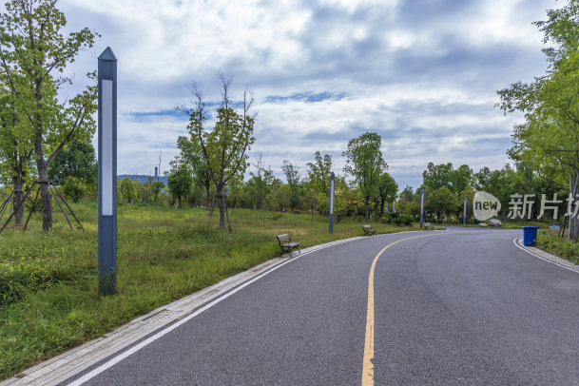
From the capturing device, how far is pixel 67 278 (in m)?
7.23

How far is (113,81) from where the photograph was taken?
6.43 meters

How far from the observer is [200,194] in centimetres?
6062

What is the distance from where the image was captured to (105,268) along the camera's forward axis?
6277 mm

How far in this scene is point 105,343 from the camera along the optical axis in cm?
437

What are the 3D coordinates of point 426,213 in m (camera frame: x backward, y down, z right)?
(-57.95, 3.78, 24.77)

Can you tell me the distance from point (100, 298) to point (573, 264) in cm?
1470

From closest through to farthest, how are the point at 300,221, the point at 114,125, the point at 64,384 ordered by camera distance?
the point at 64,384 < the point at 114,125 < the point at 300,221

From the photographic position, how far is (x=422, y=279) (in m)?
8.51

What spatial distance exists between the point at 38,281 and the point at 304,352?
19.0ft

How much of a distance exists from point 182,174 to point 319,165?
20.0 m

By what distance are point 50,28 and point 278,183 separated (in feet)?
134

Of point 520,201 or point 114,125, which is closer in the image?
point 114,125

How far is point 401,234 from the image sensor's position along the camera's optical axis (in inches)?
1067

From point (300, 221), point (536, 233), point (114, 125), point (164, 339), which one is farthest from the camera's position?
point (300, 221)

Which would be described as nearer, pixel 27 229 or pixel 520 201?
pixel 27 229

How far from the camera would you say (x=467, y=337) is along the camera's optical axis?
177 inches

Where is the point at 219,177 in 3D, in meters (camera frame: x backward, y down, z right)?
(-18.66, -0.84, -3.90)

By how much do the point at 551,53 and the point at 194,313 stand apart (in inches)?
797

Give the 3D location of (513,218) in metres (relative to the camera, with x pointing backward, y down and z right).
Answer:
(-59.03, 4.77, 41.80)

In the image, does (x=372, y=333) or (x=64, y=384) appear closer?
(x=64, y=384)

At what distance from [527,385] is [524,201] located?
207 ft

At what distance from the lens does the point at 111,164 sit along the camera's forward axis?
6360mm
